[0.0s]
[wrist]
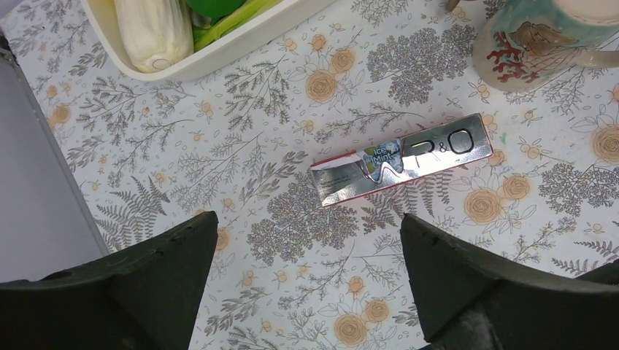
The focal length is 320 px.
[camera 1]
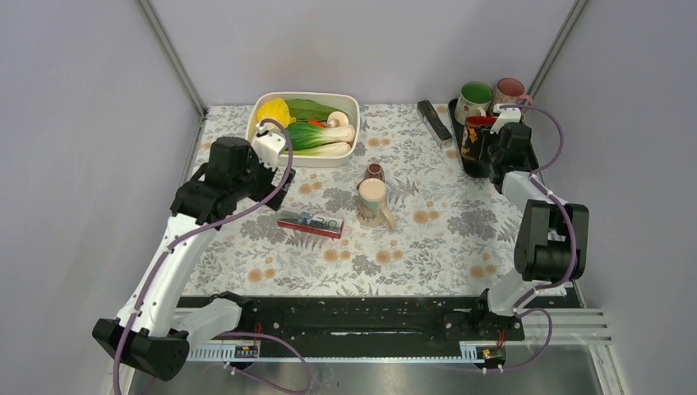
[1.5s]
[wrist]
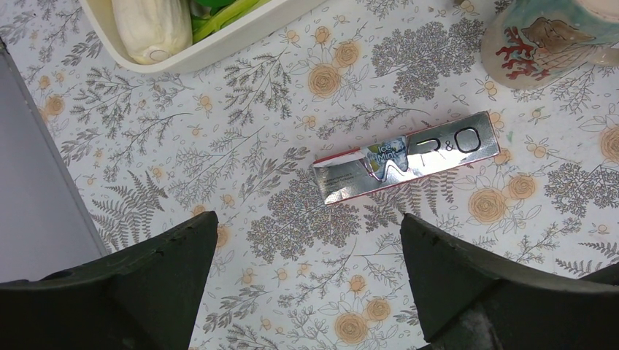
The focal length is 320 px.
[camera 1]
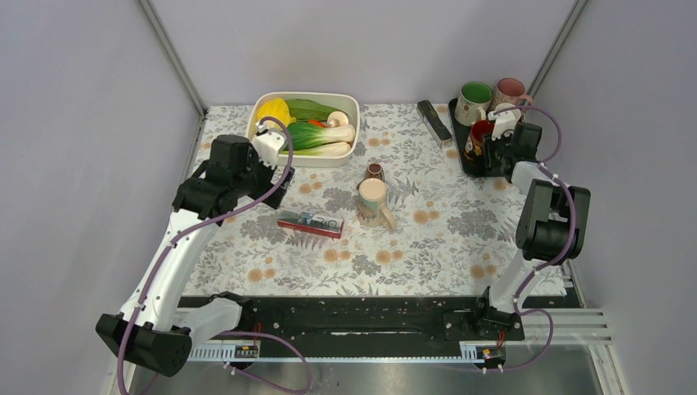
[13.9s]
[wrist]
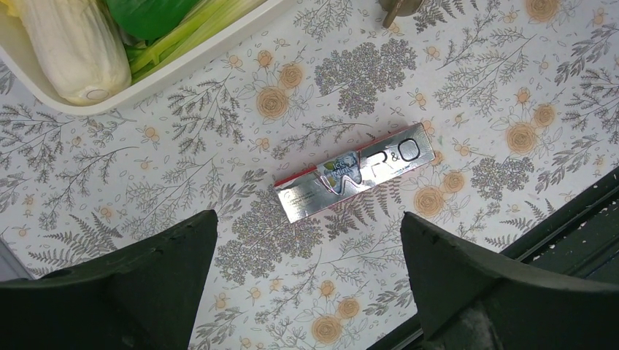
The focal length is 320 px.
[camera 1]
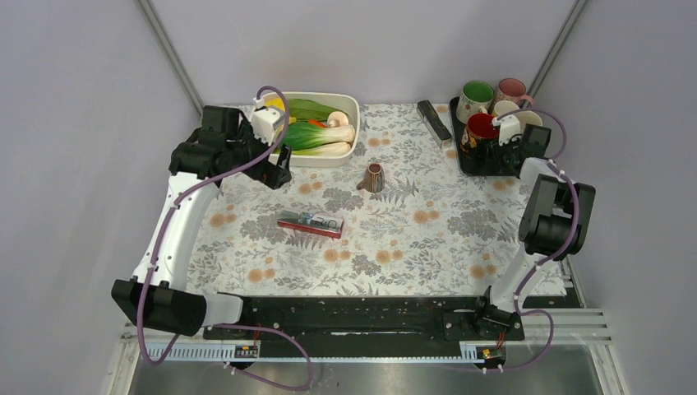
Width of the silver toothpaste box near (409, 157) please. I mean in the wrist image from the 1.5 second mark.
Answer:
4.7cm
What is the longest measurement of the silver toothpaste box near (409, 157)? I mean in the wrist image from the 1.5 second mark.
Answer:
18.3cm
